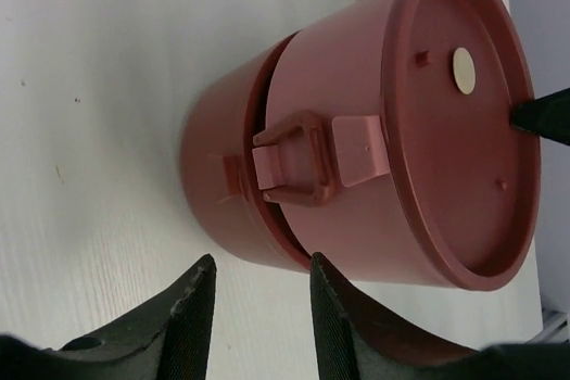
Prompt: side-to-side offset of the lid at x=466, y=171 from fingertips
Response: 98 mm to the right

